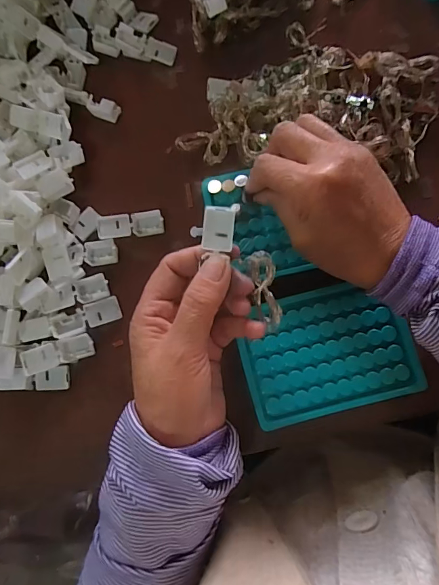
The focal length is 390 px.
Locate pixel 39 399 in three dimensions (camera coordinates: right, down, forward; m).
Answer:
(-0.147, 0.087, 0.322)

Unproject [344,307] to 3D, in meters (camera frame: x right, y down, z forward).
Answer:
(0.102, 0.012, 0.321)

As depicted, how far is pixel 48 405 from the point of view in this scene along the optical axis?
1.063ft

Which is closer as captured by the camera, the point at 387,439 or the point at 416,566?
the point at 416,566

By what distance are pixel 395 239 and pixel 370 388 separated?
0.398ft

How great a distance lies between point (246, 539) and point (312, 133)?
0.281 meters

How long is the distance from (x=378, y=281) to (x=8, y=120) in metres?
0.341

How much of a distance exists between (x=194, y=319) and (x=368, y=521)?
209 millimetres

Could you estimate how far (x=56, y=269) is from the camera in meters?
0.325

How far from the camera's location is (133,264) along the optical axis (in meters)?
0.341

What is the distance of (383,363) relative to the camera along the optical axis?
0.312 m

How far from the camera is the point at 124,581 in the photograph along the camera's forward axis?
24.7cm

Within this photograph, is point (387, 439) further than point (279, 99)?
Yes

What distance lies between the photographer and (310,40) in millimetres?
368

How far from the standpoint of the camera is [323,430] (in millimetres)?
435

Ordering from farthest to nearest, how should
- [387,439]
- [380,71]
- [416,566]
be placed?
[387,439], [380,71], [416,566]

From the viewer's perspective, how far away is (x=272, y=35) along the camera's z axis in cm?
36.8

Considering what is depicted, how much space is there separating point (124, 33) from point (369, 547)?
468mm

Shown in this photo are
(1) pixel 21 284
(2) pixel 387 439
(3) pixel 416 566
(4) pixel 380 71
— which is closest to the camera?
(3) pixel 416 566

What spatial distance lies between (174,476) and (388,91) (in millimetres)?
339

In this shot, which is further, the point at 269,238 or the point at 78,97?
the point at 78,97

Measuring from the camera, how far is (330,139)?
0.872 ft

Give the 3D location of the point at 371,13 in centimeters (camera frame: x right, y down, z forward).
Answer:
(14.4, -26.4, 37.4)
